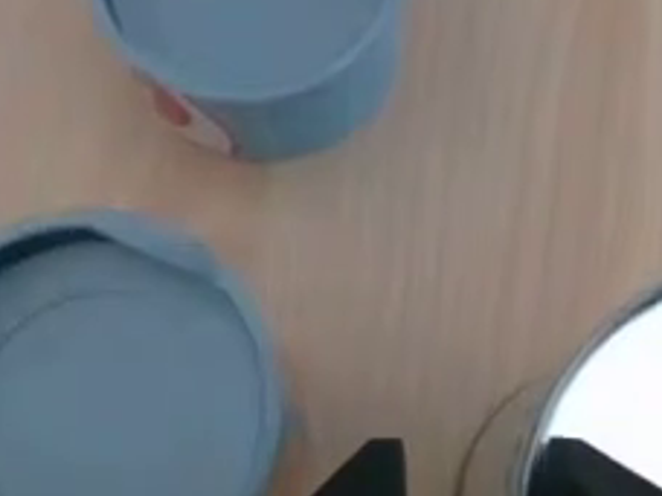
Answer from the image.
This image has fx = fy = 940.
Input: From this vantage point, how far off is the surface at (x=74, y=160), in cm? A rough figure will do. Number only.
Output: 22
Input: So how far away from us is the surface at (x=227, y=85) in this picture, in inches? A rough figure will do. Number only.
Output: 8
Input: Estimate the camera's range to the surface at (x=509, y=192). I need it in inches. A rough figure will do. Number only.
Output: 8
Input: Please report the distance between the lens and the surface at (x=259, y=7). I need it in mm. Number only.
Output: 199
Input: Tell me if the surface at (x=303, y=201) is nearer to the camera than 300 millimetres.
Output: Yes.
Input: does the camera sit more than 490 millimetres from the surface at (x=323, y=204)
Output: No.
